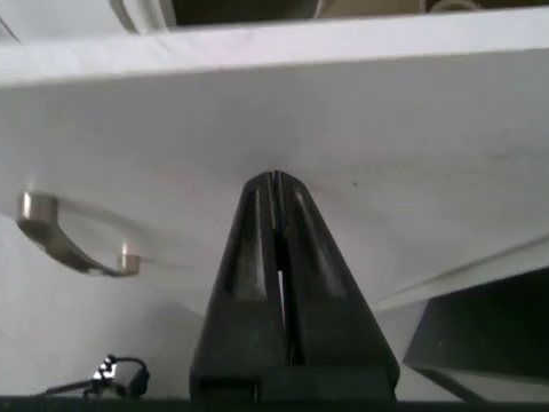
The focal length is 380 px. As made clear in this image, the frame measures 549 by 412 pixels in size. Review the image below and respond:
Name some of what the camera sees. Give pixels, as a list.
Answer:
- metal handle (60, 243)

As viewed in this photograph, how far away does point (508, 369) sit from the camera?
52.7 centimetres

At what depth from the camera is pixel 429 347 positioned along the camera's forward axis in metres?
0.776

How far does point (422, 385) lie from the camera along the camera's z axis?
80.6cm

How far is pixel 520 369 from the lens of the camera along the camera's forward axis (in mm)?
506

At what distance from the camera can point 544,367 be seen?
0.470m

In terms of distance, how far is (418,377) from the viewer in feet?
2.670

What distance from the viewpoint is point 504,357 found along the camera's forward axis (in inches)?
21.56
